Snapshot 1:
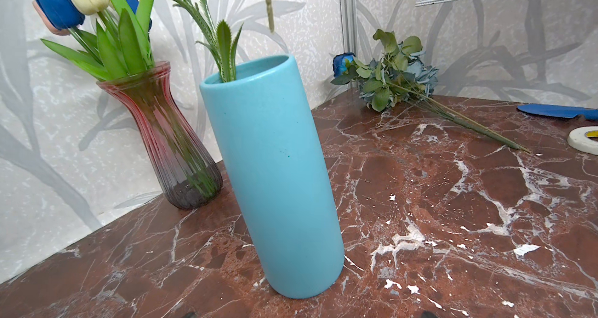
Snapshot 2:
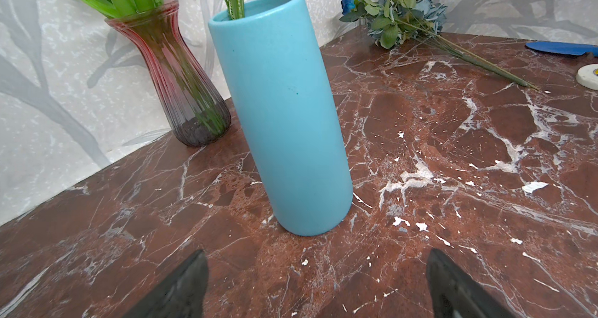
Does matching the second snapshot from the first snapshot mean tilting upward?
No.
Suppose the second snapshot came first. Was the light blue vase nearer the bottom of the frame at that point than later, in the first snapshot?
No.
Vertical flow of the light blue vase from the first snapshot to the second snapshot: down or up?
Up.
